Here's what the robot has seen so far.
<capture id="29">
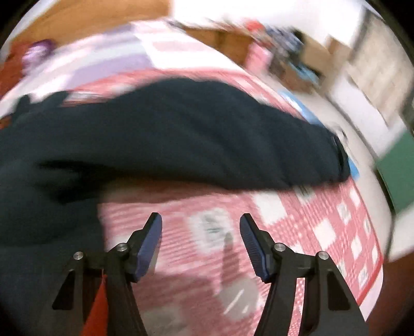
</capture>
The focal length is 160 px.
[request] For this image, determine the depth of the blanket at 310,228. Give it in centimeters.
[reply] Somewhere near 16.8cm.
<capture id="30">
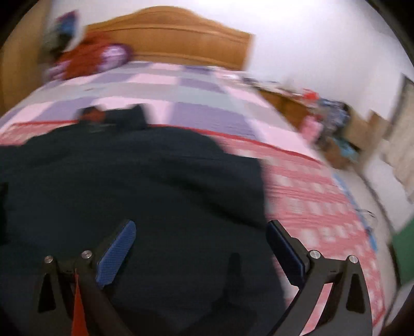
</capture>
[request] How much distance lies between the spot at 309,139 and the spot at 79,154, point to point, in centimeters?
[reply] That's roughly 235.5cm.
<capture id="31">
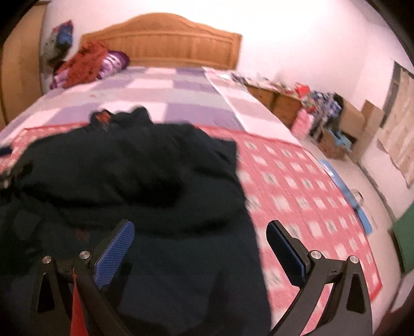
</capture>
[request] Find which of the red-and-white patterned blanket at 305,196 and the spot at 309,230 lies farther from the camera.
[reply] Farther: the red-and-white patterned blanket at 305,196
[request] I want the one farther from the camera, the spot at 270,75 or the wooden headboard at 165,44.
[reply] The spot at 270,75 is deeper.
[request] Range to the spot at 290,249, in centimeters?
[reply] It's about 7.2cm away.
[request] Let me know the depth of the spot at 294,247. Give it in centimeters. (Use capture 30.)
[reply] 7.2cm from the camera.
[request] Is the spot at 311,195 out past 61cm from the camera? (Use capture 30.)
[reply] No
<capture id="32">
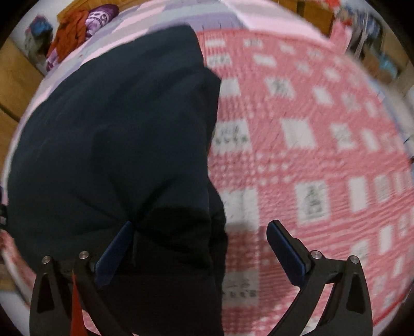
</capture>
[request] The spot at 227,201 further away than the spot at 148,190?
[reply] Yes
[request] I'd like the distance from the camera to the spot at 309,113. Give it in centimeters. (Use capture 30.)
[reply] I'd estimate 167.9cm.
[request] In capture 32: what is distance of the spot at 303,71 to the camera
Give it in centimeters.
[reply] The camera is 20.6cm from the spot at 303,71.
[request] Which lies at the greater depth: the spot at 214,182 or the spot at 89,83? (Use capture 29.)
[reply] The more distant is the spot at 89,83.
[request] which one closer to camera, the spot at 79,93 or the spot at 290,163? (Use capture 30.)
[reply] The spot at 290,163 is the nearer one.
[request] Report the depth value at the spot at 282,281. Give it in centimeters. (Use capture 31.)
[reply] 19.5cm.
